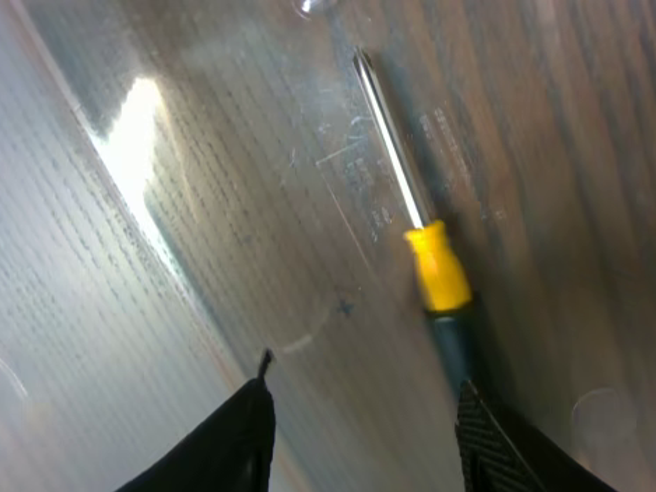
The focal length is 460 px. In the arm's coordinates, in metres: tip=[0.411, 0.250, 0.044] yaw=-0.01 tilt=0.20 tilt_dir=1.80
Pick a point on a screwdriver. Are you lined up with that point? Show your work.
Screwdriver: at (444, 285)
Where the gripper would land: (372, 317)
Offset right in the image ≈ 0.023 m
Offset up in the image ≈ 0.013 m
Image right, in the arm's axes = (cos(yaw), sin(yaw)) = (cos(-0.01), sin(-0.01)) = (1.000, -0.010)
Image up, in the arm's axes = (-sin(yaw), cos(yaw)) = (0.010, 1.000)
Move = offset right × image right + offset up × image up = 0.023 × (1.000, -0.010) + 0.013 × (0.010, 1.000) = (0.023, 0.013) m
New position = tip + move = (0.411, 0.250) + (0.023, 0.013) = (0.434, 0.263) m
Length of the move = √(0.023² + 0.013²) = 0.026 m
Lined up (within 0.02 m)? 0.026 ≥ 0.02, so no
